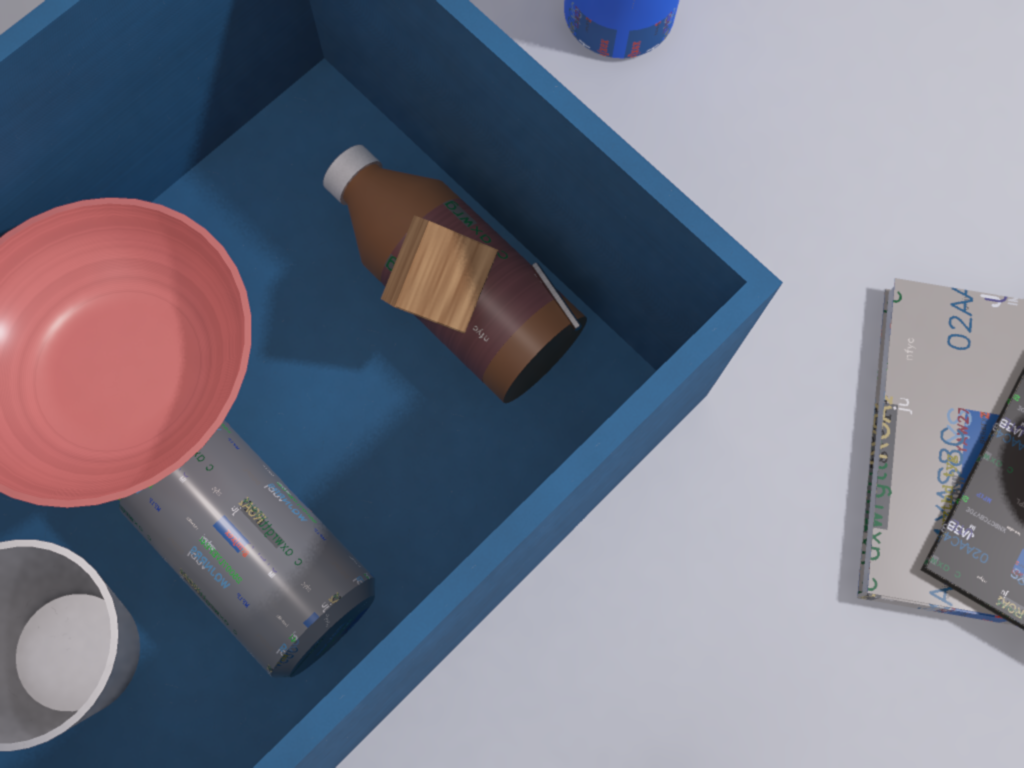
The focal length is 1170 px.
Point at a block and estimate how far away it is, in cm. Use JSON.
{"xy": [439, 274], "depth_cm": 54.7}
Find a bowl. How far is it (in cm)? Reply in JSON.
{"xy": [113, 349], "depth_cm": 55.6}
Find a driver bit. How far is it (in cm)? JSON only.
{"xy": [556, 296], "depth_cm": 57.6}
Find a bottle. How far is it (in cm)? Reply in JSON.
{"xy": [511, 293], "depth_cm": 57.1}
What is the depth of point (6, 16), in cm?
67.9
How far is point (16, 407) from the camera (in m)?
0.545
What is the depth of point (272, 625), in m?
0.524
